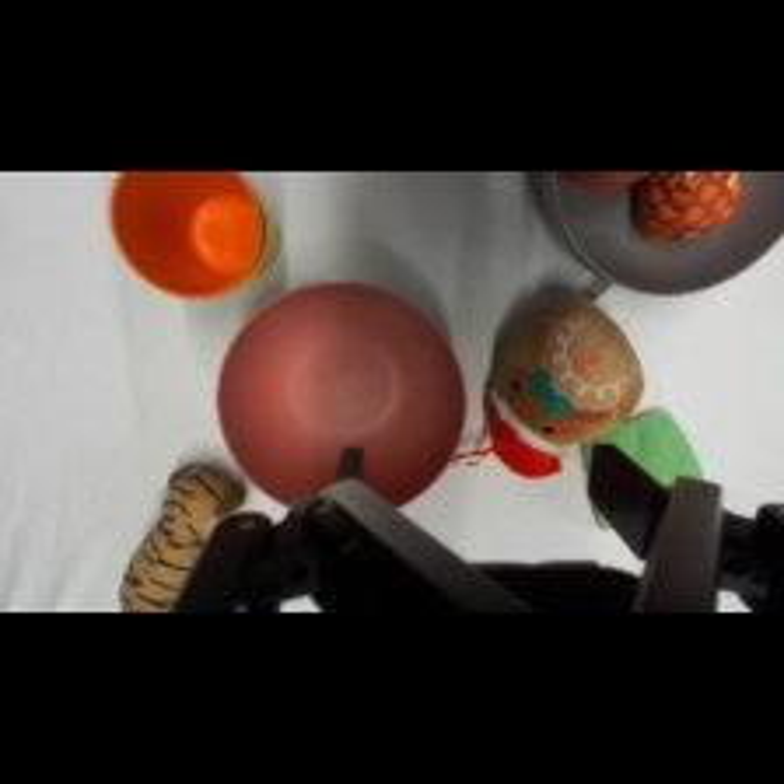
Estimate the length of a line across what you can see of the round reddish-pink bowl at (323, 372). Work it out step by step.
Real size ≈ 17.3 cm
Edges: (222, 390), (463, 398)
Size in pixels = √((463 - 222)² + (398 - 390)²) = 241 px
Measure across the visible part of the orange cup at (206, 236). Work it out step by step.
Real size ≈ 8.3 cm
Edges: (117, 236), (271, 236)
Size in pixels = 271 - 117 = 154 px
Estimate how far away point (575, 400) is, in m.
0.29
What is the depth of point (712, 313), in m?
0.35
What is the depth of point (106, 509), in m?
0.37
